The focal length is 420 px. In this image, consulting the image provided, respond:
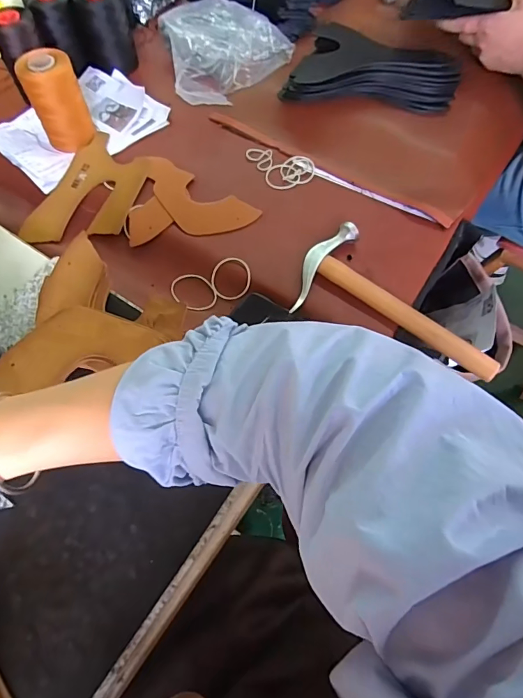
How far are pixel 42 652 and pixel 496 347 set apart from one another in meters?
0.569

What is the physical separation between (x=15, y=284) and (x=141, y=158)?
250 millimetres

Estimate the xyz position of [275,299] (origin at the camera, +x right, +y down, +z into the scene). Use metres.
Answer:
(0.016, -0.058, 0.490)

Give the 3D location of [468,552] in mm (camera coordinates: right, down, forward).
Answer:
(67, 66, 135)

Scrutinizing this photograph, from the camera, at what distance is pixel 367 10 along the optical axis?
67.6cm

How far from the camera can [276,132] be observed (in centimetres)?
59.0

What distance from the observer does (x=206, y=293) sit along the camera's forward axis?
1.696 feet

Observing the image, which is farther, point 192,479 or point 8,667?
point 8,667

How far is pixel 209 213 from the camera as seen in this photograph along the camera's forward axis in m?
0.539

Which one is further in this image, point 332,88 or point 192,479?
point 332,88

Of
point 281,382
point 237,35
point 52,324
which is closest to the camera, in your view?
point 281,382

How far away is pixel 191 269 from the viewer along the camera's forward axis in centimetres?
52.6

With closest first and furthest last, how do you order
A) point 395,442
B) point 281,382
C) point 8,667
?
point 395,442, point 281,382, point 8,667

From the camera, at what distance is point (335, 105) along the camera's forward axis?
0.588 metres

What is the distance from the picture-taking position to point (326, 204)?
1.763 feet

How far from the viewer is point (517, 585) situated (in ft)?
0.432

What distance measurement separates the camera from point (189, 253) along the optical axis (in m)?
0.529

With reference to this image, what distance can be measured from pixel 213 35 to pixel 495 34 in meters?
0.378

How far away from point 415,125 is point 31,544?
2.122 ft

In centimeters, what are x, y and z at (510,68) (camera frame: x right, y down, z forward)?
(33.0, -37.2, 55.0)

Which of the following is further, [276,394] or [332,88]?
[332,88]

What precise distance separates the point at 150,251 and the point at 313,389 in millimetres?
401

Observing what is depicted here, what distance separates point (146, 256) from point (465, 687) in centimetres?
50.8
